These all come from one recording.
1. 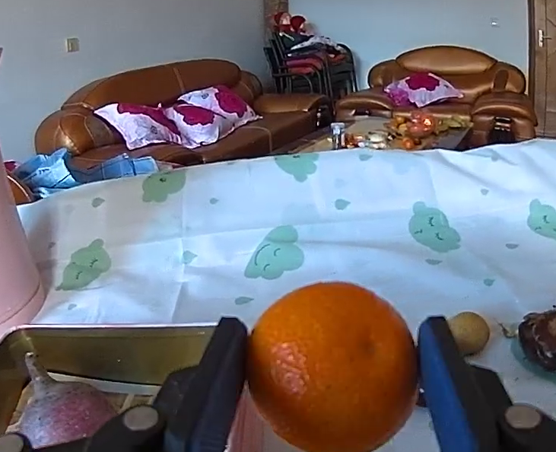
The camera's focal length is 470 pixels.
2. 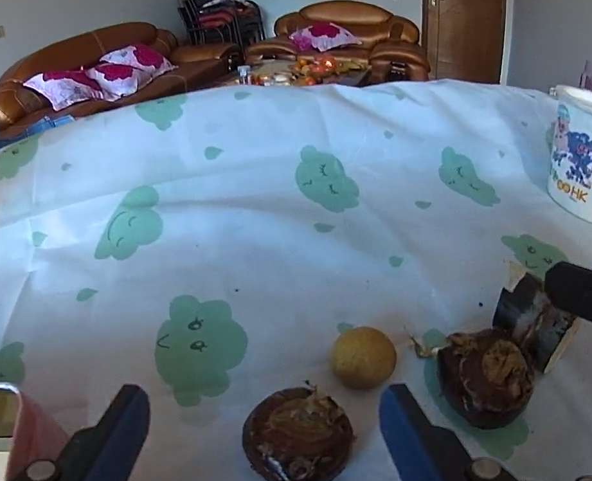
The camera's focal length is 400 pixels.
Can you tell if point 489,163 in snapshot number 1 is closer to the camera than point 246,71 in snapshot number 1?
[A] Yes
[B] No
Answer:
[A]
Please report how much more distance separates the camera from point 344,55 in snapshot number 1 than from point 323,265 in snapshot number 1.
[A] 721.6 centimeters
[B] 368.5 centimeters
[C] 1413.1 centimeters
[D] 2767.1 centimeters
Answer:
[B]
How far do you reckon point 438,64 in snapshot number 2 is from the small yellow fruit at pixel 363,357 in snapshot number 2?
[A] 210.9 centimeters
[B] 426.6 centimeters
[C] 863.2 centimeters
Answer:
[B]
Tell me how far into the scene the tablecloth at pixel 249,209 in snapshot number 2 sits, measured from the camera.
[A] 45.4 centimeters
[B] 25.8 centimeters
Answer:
[B]
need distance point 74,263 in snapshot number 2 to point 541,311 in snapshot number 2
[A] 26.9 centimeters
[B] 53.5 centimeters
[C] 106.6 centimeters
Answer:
[A]
